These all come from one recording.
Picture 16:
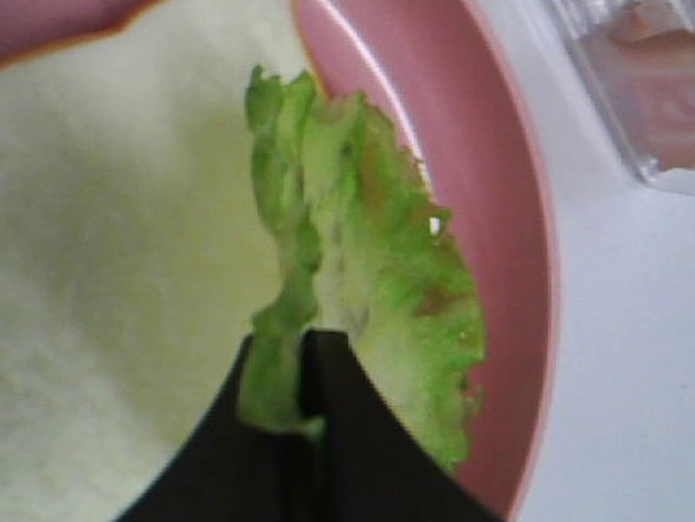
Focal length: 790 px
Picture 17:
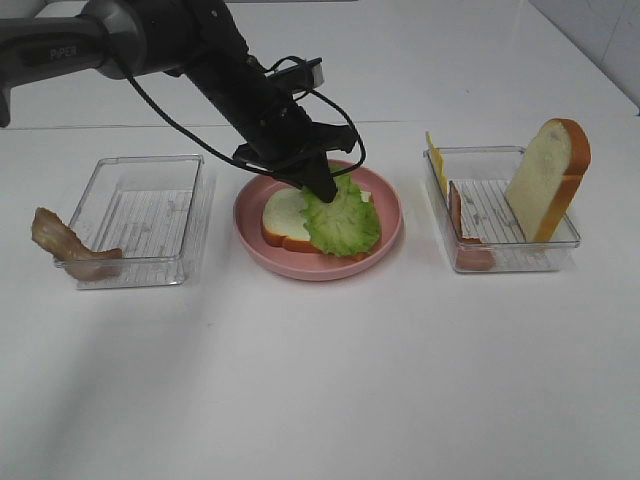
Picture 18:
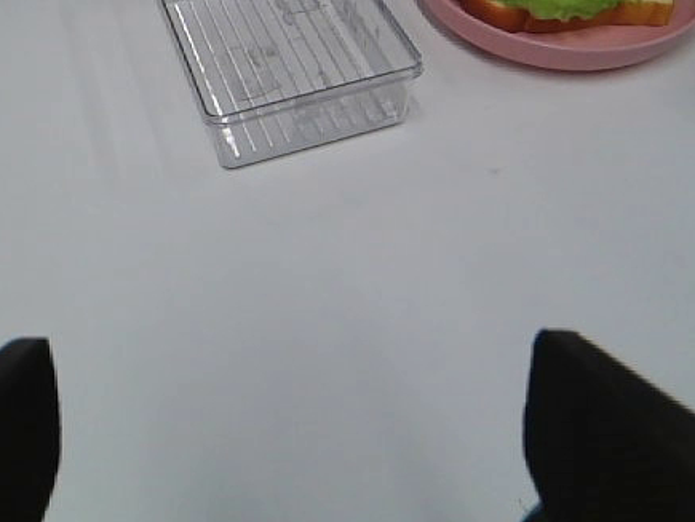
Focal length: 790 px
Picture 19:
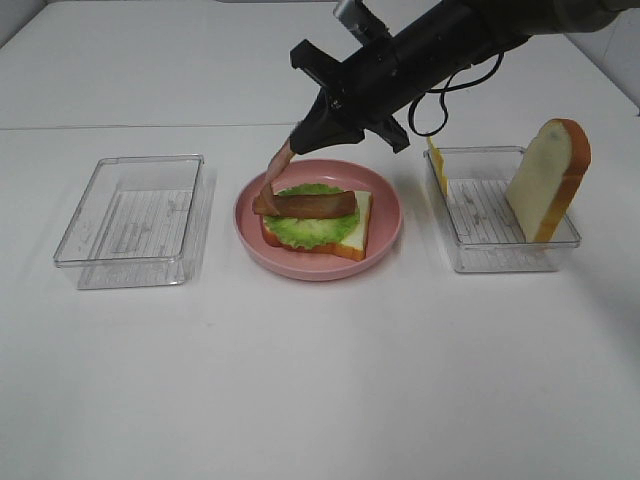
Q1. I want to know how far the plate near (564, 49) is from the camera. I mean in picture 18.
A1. That's 497 mm.

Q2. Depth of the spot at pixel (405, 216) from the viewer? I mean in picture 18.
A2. Maybe 451 mm.

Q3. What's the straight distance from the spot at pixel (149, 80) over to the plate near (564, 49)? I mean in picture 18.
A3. Just about 268 mm.

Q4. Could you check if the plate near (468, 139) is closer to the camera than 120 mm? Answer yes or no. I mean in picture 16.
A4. no

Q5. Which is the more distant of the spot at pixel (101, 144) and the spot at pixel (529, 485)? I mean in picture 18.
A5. The spot at pixel (101, 144) is further.

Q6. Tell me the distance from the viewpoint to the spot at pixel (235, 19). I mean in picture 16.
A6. Estimated at 152 mm.

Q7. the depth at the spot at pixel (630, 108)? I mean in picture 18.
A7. I'd estimate 506 mm.

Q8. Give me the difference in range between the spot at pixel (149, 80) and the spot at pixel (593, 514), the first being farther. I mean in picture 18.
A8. By about 400 mm.

